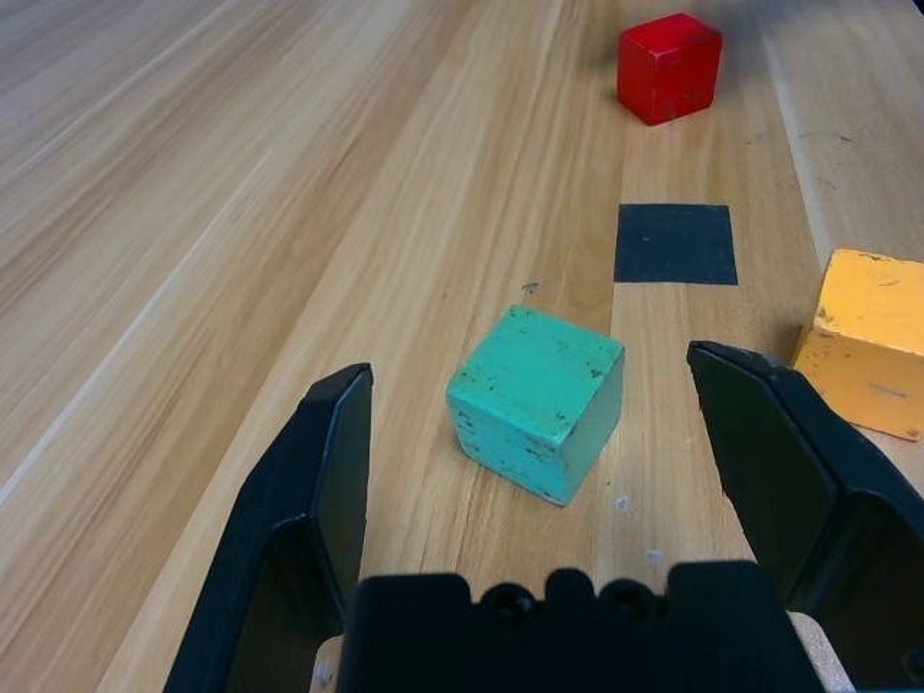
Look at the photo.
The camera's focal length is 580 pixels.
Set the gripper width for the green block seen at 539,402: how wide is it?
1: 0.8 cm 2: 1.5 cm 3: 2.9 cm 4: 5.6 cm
4
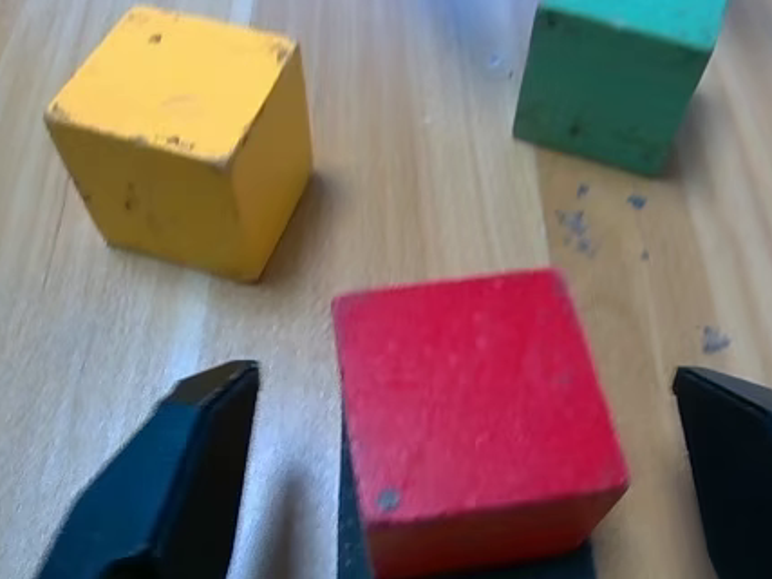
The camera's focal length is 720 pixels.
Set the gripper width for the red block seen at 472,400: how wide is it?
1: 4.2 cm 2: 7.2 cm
1
